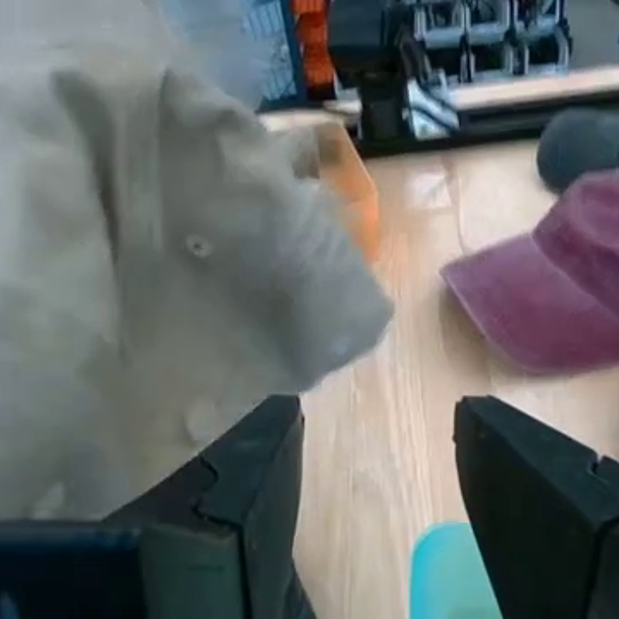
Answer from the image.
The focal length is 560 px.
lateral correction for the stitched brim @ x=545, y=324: right
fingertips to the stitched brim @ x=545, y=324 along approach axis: 9.6 inches
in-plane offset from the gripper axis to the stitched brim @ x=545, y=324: 5.3 inches to the right, 3.1 inches down
